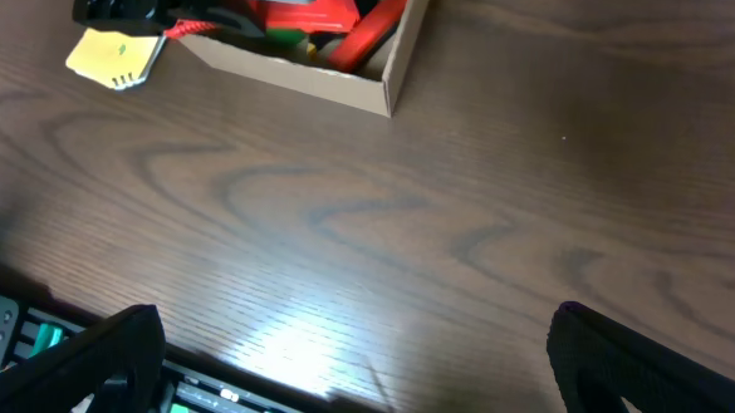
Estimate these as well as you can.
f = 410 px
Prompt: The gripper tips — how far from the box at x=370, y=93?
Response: 25.5 centimeters

